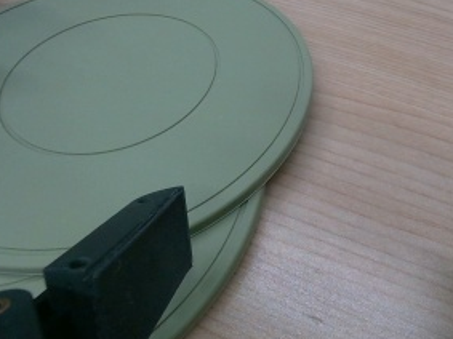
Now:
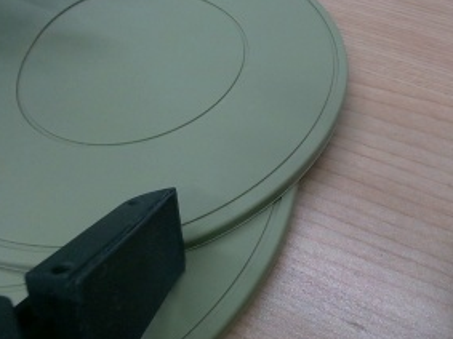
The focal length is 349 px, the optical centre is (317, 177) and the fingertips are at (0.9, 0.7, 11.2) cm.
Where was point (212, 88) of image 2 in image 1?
[184, 99]
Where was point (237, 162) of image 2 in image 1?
[206, 168]
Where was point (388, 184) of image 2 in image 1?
[350, 188]
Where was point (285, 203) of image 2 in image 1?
[251, 206]
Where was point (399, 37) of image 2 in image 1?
[366, 50]
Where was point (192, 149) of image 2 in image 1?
[164, 156]
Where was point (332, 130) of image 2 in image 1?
[298, 134]
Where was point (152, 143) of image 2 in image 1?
[127, 150]
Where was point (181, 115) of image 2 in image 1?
[155, 125]
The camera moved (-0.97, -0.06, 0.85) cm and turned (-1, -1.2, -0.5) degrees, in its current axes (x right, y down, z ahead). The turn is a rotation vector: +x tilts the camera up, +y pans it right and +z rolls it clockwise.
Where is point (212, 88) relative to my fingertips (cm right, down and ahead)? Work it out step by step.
Same point in image 1: (184, 99)
Lens distortion: small
Corrected for the turn = (184, 99) rotated by (1, 1.2, 0.5) degrees = (192, 92)
Disparity in x = 192 - 212 = -20 px
Pixels from centre = 192 - 317 = -125 px
Depth = (focal length * move right - pixels from centre * move ahead) / disparity = (349 * (-0.97) - (-125) * 0.85) / (-20) = (-338.53 - (-106.25)) / (-20) = -232.28 / (-20) = 11.6 cm
Right of the camera = (x - centre x) * depth / focal length = (212 - 317) * 11.6 / 349 = -3.5 cm
Down from the camera = (y - centre y) * depth / focal length = (88 - 177) * 11.6 / 349 = -3.0 cm
From the fingertips = (right, down, depth) - fingertips = (-3.5, -3.0, 11.6) - (0.9, 0.7, 11.2) = (-4.4, -3.7, 0.4) cm
Between the fingers? no
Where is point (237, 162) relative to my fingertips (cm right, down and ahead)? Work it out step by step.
Same point in image 1: (206, 168)
Lens distortion: small
Corrected for the turn = (206, 168) rotated by (1, 1.2, 0.5) degrees = (214, 161)
Disparity in x = 214 - 237 = -23 px
Pixels from centre = 214 - 317 = -103 px
Depth = (focal length * move right - pixels from centre * move ahead) / disparity = (349 * (-0.97) - (-103) * 0.85) / (-23) = (-338.53 - (-87.55)) / (-23) = -250.98 / (-23) = 10.9 cm
Right of the camera = (x - centre x) * depth / focal length = (237 - 317) * 10.9 / 349 = -2.5 cm
Down from the camera = (y - centre y) * depth / focal length = (162 - 177) * 10.9 / 349 = -0.5 cm
From the fingertips = (right, down, depth) - fingertips = (-2.5, -0.5, 10.9) - (0.9, 0.7, 11.2) = (-3.4, -1.2, -0.3) cm
Between the fingers? maybe
